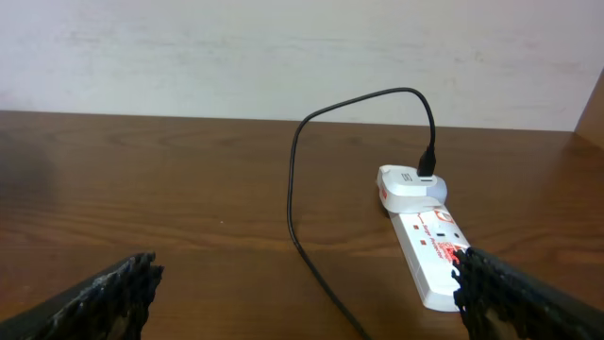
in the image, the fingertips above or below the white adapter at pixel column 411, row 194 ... below
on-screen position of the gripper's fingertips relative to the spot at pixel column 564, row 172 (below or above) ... below
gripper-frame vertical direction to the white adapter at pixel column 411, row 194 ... down
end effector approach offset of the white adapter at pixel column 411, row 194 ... 22.2cm
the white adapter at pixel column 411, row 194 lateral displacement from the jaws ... right 12.2cm
